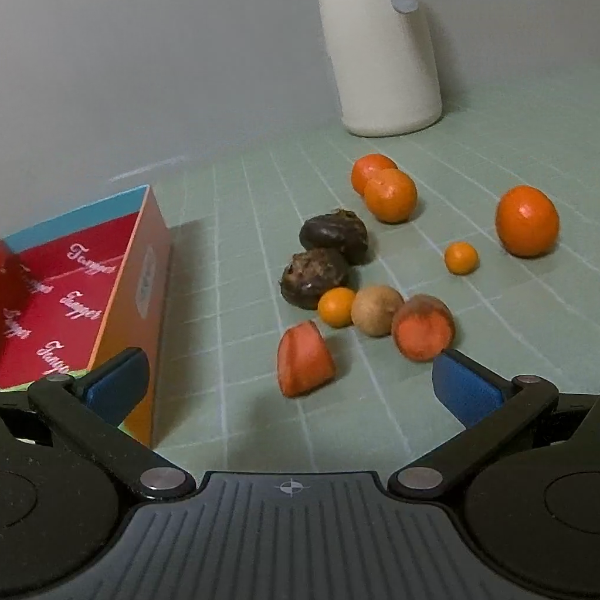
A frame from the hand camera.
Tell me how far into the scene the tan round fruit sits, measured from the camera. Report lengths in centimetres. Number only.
22.0
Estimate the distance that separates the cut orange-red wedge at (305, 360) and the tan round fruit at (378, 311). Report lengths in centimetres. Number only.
4.7
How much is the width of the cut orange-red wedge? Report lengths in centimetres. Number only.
2.8
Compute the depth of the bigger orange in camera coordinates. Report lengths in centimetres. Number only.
23.3
